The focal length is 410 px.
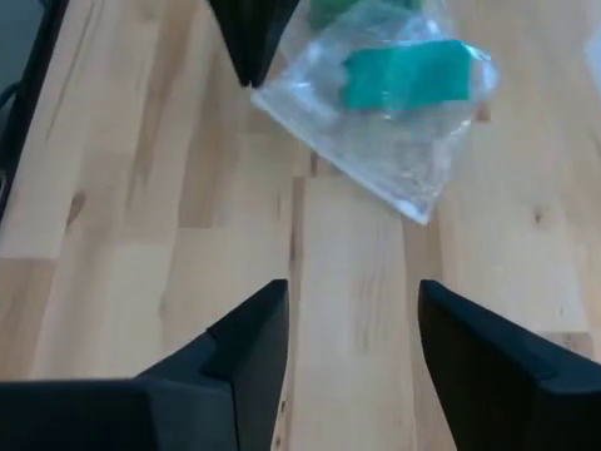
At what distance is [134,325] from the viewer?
0.963ft

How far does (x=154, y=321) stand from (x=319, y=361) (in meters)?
0.121

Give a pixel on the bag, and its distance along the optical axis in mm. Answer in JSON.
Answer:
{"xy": [392, 107], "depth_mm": 354}

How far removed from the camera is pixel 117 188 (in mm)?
334

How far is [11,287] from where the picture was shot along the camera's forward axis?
0.307 m

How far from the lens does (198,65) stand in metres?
0.378

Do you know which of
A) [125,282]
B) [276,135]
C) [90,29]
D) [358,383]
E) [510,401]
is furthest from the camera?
[90,29]

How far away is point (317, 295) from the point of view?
0.297 metres

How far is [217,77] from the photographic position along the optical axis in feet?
1.221

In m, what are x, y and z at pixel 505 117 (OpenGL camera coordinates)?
(0.180, 0.095, -0.348)

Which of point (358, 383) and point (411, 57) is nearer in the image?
point (358, 383)

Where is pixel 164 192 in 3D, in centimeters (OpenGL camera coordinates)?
(-10.9, 2.7, -33.1)

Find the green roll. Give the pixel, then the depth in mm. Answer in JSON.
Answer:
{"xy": [407, 73], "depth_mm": 357}

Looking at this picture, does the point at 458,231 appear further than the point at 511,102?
No

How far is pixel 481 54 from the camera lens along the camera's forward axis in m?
0.374

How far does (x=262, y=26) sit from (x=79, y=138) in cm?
19.1

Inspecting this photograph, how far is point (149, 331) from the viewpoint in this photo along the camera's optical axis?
292 millimetres

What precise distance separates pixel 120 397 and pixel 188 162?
322 mm

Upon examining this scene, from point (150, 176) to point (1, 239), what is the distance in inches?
4.76
